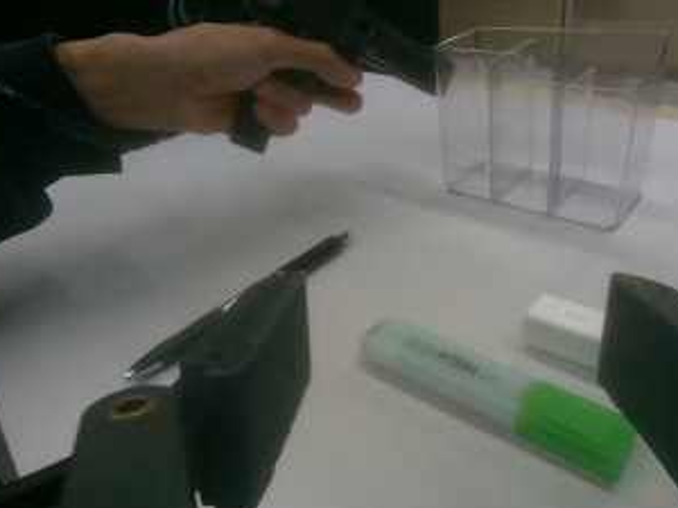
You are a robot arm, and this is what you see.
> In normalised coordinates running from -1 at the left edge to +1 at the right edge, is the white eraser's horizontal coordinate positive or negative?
Positive.
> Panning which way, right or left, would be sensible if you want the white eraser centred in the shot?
Right.
